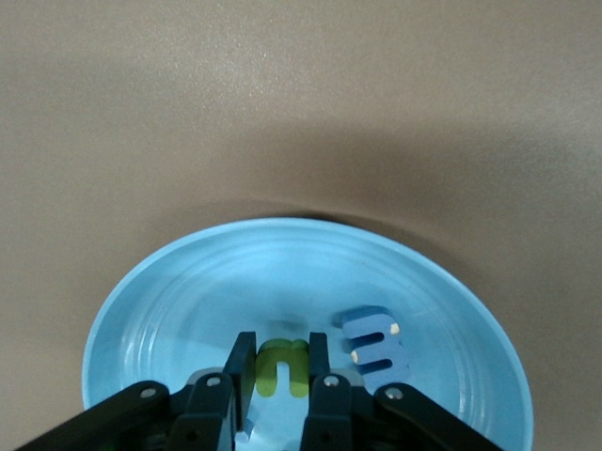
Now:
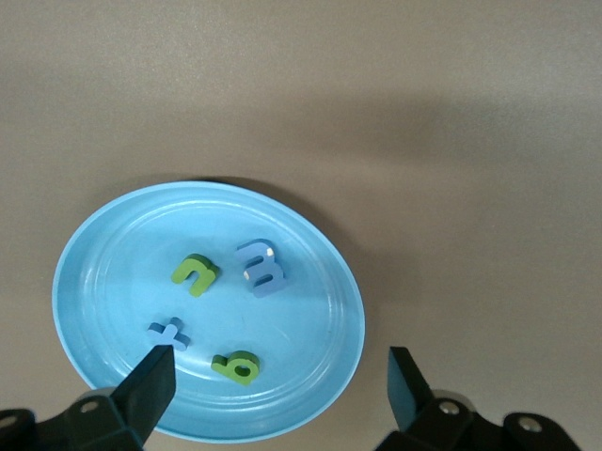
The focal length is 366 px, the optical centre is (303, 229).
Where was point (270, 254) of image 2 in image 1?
[394, 331]
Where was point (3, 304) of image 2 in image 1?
[22, 346]
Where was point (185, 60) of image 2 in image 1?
[318, 44]
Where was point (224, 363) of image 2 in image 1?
out of view
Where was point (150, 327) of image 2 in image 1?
hidden
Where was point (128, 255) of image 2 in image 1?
[192, 306]
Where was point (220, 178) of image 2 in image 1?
[337, 216]
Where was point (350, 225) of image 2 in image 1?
[515, 301]
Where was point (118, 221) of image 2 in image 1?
[187, 260]
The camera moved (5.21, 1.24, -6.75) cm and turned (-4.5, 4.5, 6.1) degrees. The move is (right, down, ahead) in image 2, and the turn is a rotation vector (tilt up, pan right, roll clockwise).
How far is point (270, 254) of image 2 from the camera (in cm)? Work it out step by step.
In image 1: (394, 331)
Lens distortion: small
With the camera's turn undone = (394, 331) rotated by (4.5, -4.5, -6.1) degrees = (371, 291)
Disparity in x = 371 − 270 = 101 px
Pixels from centre = 371 − 303 = 68 px
Depth = (focal length × move right − pixels from centre × move ahead) / disparity = (366 × 5.21 − 68 × (-6.75)) / 101 = (1906.86 − (-459)) / 101 = 2365.86 / 101 = 23.4 cm
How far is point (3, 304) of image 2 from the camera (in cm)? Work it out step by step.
In image 1: (22, 346)
Lens distortion: small
With the camera's turn undone = (22, 346) rotated by (4.5, -4.5, -6.1) degrees = (-5, 353)
Disparity in y = 353 − 304 = 49 px
Pixels from centre = 353 − 229 = 124 px
Depth = (focal length × move down − pixels from centre × move ahead) / disparity = (366 × 1.24 − 124 × (-6.75)) / 49 = (453.84 − (-837)) / 49 = 1290.84 / 49 = 26.3 cm
